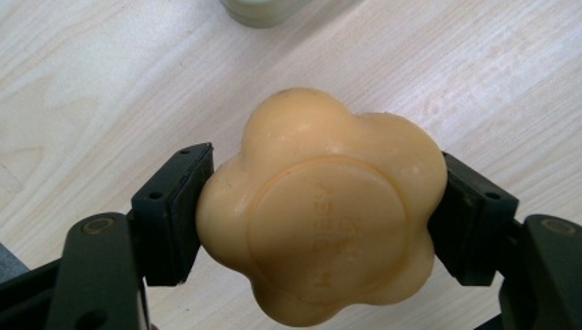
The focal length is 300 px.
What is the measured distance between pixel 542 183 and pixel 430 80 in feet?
0.281

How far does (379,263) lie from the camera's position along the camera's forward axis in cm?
7.5

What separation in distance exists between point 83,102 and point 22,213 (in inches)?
2.90

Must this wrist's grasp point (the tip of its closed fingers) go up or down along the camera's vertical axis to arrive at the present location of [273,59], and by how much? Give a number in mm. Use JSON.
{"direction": "up", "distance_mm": 58}

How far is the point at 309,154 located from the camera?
0.069 m

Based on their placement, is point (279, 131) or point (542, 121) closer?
point (279, 131)

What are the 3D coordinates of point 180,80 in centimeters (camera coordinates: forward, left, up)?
(14.6, 5.5, 4.2)

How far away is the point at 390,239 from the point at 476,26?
4.94 inches

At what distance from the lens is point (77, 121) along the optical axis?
0.151 metres

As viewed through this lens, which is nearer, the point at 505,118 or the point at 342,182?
the point at 342,182

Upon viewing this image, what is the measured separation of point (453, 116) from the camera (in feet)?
0.495

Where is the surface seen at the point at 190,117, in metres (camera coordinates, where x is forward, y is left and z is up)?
(0.151, 0.051, 0.024)

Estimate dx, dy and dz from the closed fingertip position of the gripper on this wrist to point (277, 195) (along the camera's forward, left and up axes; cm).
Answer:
(-4.4, 1.3, 0.0)

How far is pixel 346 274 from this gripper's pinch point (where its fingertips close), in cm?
4.4

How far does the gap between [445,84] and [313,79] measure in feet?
0.215

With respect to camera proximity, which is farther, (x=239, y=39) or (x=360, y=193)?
(x=239, y=39)

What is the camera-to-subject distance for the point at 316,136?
6.9 centimetres

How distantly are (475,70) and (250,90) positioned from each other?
0.365 feet

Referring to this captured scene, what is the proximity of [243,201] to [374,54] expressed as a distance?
0.354ft

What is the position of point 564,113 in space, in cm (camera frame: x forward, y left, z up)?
(15.1, -14.0, 2.6)

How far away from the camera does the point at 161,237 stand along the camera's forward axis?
72 mm

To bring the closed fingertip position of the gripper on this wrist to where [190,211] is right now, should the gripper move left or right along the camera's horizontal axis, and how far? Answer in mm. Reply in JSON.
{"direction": "left", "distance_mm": 37}

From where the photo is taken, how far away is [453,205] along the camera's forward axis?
8.1 cm

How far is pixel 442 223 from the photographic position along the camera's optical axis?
0.086 metres

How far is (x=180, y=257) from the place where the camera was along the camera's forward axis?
0.075m
